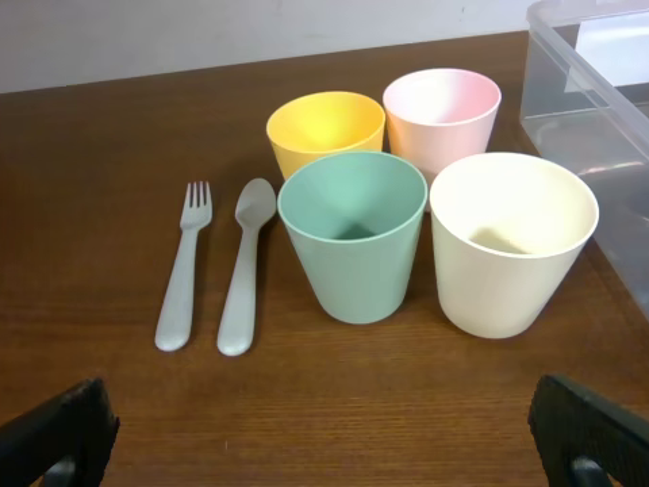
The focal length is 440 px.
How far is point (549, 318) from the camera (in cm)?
25.9
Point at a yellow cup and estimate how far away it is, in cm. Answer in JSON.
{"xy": [330, 122], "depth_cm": 31.9}
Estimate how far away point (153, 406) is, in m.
0.251
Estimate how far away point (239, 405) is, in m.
0.245
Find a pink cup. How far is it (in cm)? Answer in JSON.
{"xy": [441, 102], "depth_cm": 32.1}
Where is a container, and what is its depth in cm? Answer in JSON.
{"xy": [630, 66], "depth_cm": 36.8}
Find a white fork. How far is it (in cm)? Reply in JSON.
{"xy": [173, 322], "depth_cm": 28.5}
